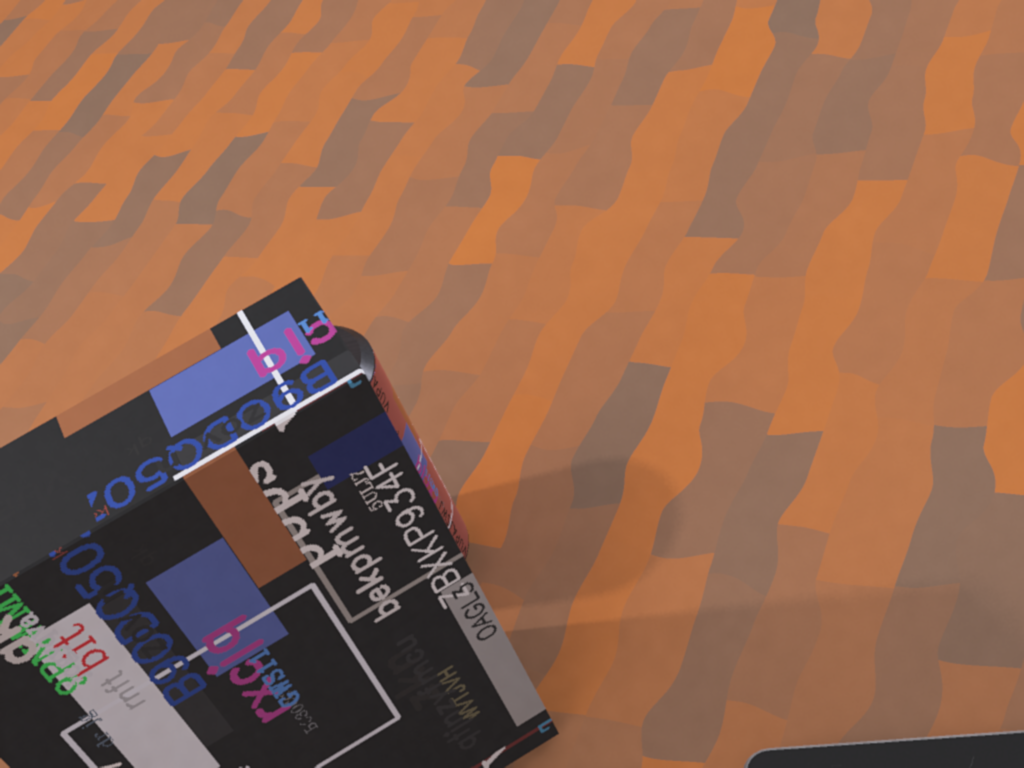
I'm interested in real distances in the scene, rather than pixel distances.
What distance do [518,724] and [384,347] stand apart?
0.271 m

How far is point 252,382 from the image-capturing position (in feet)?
1.754

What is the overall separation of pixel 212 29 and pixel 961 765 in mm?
780

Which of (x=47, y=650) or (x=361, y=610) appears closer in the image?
(x=47, y=650)

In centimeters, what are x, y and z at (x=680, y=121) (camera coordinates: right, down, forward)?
(9.2, -14.3, 91.3)

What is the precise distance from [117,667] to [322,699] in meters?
0.080

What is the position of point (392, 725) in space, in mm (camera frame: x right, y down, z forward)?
(-44, 125, 613)

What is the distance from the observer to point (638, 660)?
0.670 meters

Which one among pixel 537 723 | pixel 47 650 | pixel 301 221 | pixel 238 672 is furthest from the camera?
pixel 301 221

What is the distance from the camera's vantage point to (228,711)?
57.5 centimetres

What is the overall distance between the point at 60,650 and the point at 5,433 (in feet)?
1.339

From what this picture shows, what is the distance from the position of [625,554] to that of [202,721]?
0.695 ft

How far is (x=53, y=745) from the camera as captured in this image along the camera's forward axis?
1.803ft

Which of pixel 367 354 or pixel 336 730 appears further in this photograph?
pixel 367 354

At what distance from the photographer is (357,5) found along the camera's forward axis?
1119 mm

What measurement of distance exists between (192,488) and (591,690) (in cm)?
21.9

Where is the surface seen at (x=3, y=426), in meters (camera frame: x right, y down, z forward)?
(-0.278, 0.023, 0.916)

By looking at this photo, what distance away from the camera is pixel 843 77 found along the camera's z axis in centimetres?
89.4

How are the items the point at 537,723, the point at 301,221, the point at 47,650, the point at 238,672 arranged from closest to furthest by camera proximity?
the point at 47,650 < the point at 238,672 < the point at 537,723 < the point at 301,221

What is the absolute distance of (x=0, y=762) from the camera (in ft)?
2.435

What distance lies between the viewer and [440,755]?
63.4 centimetres

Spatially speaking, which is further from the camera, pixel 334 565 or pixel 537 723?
pixel 537 723

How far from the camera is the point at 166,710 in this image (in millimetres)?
562
